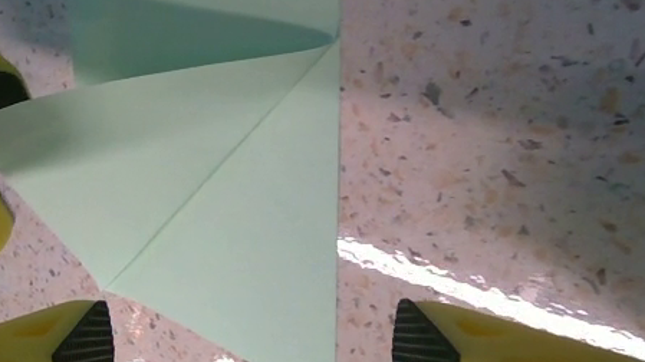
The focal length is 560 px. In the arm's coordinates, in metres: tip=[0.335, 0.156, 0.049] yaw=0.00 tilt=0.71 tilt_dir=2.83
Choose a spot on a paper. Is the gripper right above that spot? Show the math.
Paper: at (183, 171)
Spot straight below the gripper: (373, 237)
Gap right in the picture ≈ -0.059 m
Gap up in the picture ≈ 0.003 m
Picture right, in the arm's axes = (cos(yaw), sin(yaw)) = (cos(0.00), sin(0.00)) = (1.000, 0.000)
Picture up, in the arm's axes = (-sin(yaw), cos(yaw)) = (0.000, 1.000)
Move = gap right × picture right + gap up × picture up = -0.059 × (1.000, 0.000) + 0.003 × (0.000, 1.000) = (-0.059, 0.003) m
Goal = tip + move = (0.335, 0.156) + (-0.059, 0.003) = (0.276, 0.159) m
Length of the move = √((-0.059)² + 0.003²) = 0.059 m
Lined up (within 0.02 m)? 0.059 ≥ 0.02, so no
